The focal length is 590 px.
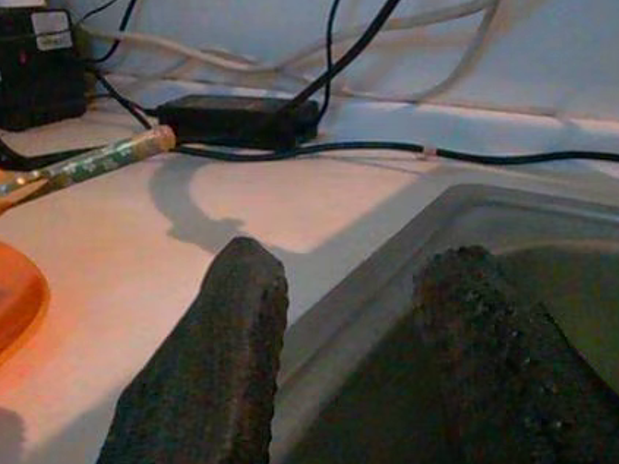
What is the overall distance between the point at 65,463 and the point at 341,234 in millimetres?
191

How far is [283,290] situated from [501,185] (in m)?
0.321

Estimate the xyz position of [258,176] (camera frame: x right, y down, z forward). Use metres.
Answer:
(-0.037, -0.041, 0.423)

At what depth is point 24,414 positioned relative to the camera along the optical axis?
0.670ft

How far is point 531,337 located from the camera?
0.074 m

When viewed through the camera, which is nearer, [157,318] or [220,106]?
[157,318]

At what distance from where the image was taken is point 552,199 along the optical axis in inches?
14.01

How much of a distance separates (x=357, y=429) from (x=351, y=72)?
311 millimetres

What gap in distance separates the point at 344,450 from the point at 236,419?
0.169 meters

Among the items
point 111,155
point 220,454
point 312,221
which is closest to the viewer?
point 220,454

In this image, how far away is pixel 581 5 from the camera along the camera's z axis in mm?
359

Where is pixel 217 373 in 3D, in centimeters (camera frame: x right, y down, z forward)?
(-1.1, 1.6, 6.8)

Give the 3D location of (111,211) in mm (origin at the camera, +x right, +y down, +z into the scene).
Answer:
(-126, -13, 374)

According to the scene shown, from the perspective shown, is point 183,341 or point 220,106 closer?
point 183,341

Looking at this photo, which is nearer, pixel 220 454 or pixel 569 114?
pixel 220 454

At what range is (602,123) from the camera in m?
0.384

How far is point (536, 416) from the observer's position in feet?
0.214

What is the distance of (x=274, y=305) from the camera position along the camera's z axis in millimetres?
90

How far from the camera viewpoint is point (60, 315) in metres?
0.262

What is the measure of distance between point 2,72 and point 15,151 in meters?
0.122

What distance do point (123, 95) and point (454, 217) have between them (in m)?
0.390

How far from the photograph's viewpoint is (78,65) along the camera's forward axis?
1.922 ft

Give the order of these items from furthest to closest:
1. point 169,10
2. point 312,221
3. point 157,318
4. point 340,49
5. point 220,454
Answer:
point 169,10 → point 340,49 → point 312,221 → point 157,318 → point 220,454
